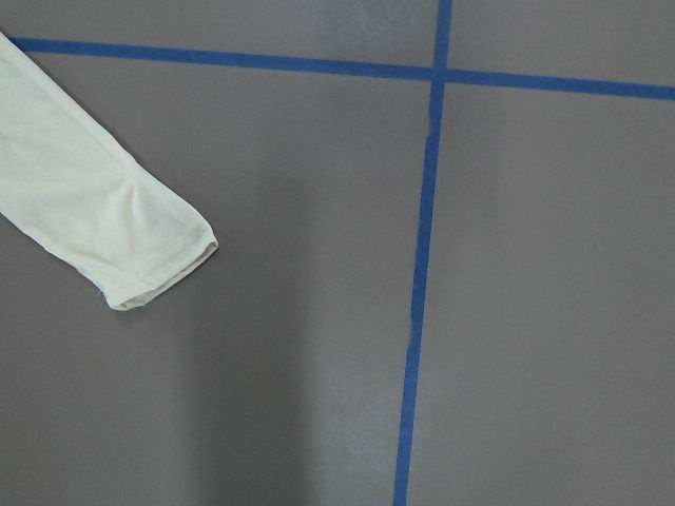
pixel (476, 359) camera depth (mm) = 363
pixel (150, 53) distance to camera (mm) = 367
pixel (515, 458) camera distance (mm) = 363
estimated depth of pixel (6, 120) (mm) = 371
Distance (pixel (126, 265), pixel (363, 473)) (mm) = 237
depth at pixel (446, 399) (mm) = 364
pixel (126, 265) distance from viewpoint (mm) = 364
